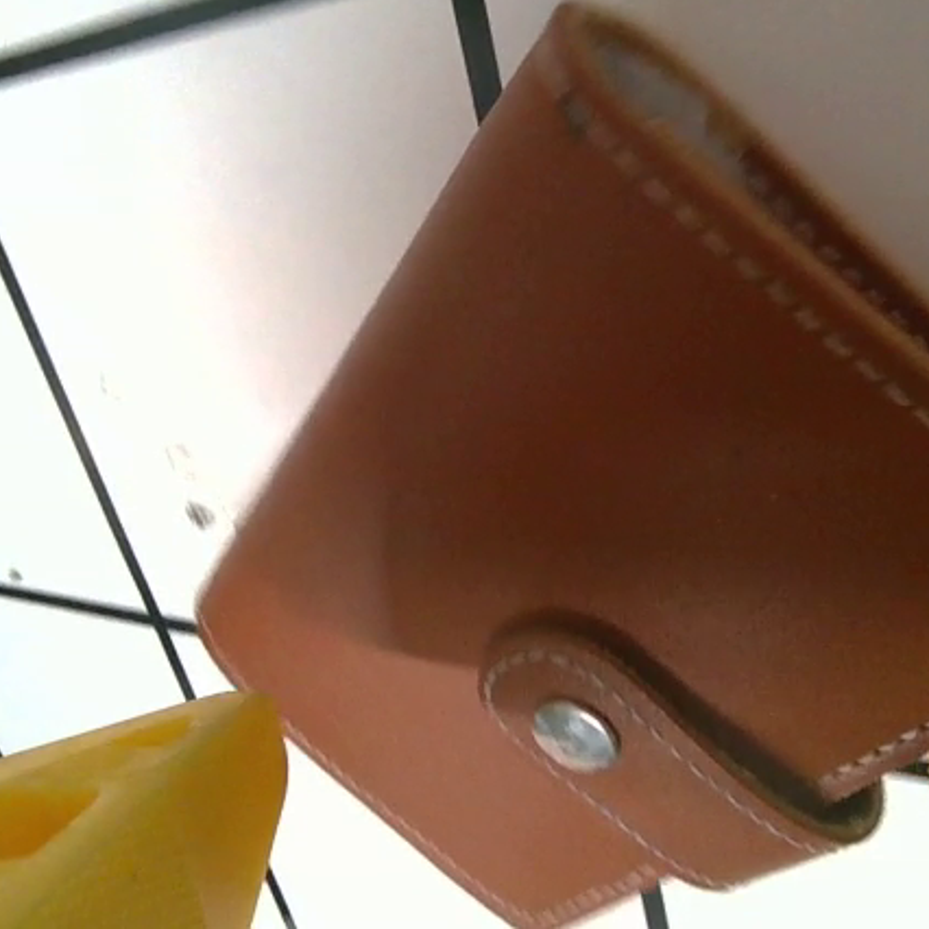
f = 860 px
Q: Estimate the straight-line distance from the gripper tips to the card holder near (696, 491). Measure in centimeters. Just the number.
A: 3.6
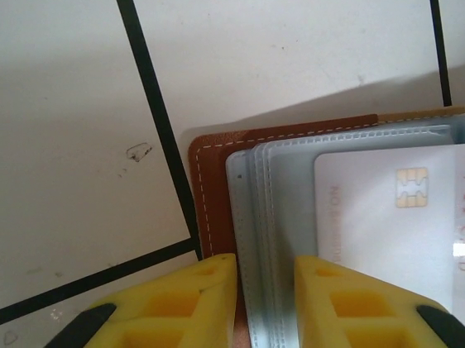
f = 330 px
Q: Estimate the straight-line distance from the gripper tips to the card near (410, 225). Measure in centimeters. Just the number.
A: 4.3
